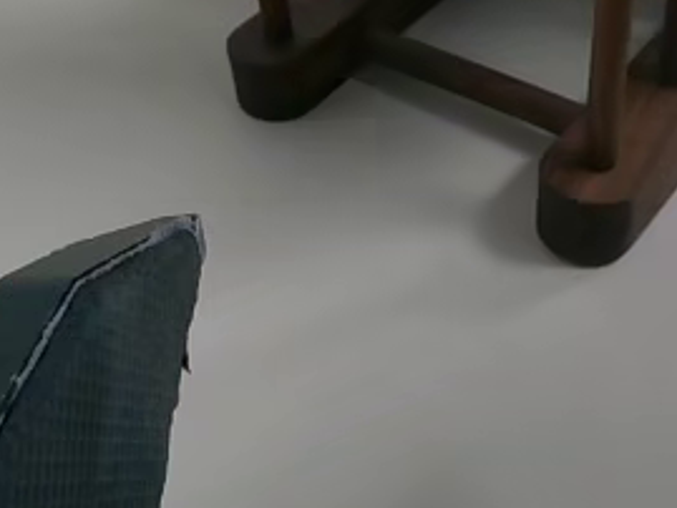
Operator: Estimate the camera's range to the point at (620,127). Report lengths in mm. A rough figure will do.
Robot: 207
Operator: Give the depth of the point at (361,104) relative to the camera. Report lengths in mm. A rough figure will do.
Robot: 267
Operator: Check which of the point at (49,416) and the point at (577,247) is farther from the camera.
Robot: point at (577,247)
